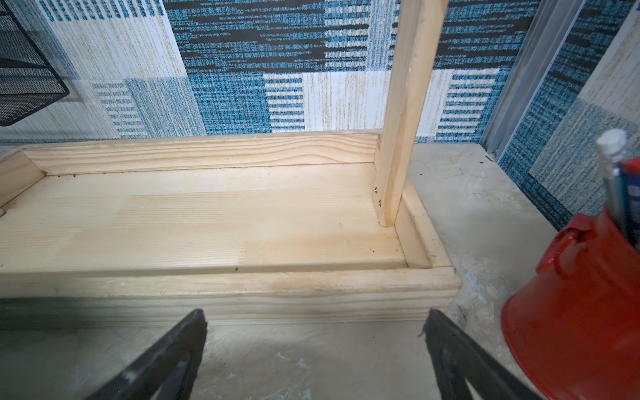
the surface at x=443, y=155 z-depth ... 37.9 cm
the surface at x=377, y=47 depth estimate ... 36.4 cm
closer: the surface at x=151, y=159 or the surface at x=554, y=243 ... the surface at x=554, y=243
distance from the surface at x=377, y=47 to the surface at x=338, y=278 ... 35.4 cm
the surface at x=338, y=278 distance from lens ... 16.9 cm
